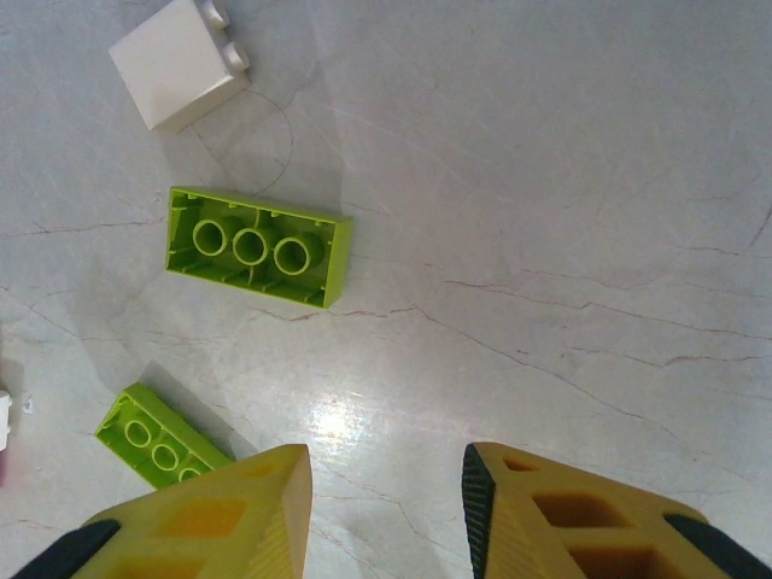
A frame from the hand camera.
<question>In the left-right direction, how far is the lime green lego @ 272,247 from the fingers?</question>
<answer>0.041 metres left</answer>
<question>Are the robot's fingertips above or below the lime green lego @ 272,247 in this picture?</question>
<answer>below</answer>
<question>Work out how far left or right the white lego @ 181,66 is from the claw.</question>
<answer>0.072 metres left</answer>
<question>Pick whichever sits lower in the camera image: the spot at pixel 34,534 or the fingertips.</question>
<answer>the spot at pixel 34,534</answer>
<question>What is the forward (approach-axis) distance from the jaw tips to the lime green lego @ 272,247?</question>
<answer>0.092 metres</answer>
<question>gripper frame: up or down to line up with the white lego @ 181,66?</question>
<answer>up</answer>
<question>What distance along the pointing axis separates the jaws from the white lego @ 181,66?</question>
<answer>0.114 metres</answer>
